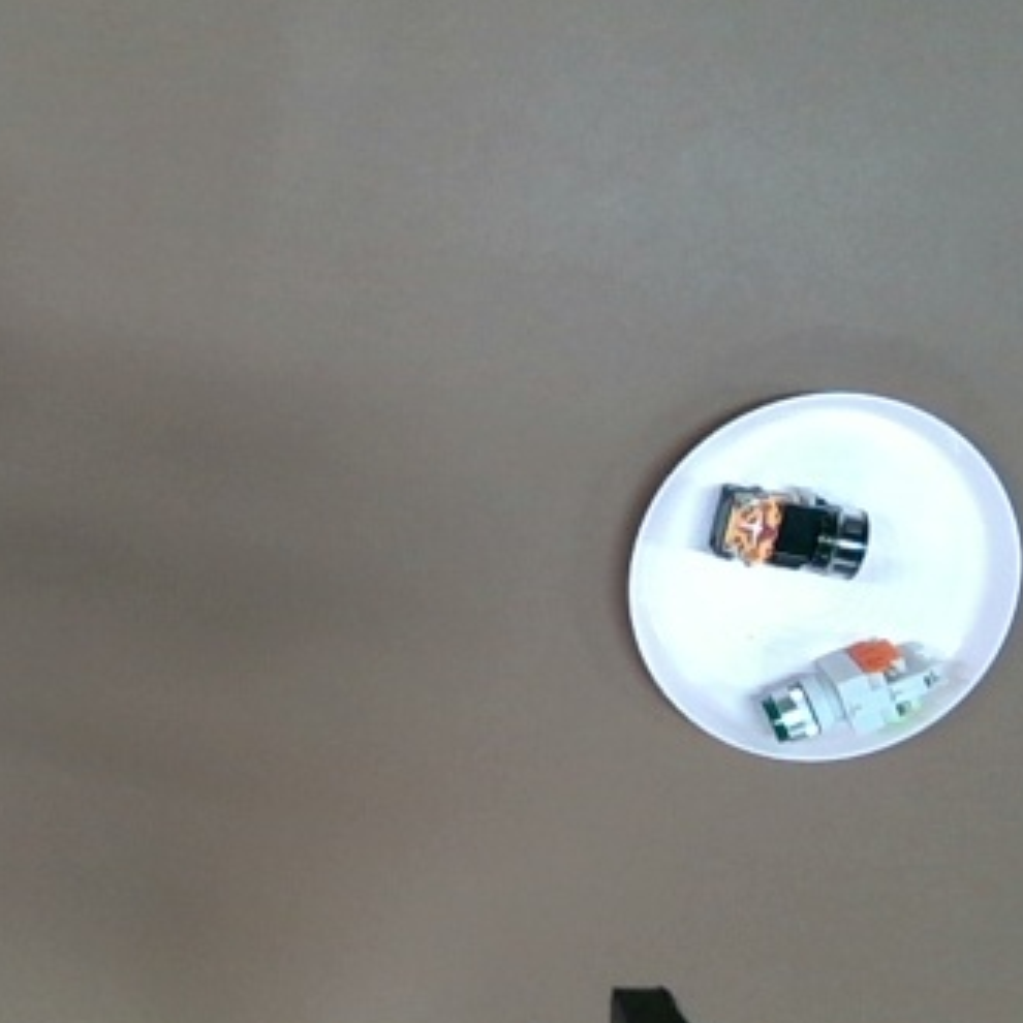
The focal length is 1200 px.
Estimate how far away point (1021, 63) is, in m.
0.531
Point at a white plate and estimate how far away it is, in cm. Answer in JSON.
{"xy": [723, 627], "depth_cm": 60.4}
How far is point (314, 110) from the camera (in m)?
0.566
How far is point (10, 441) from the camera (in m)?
0.622
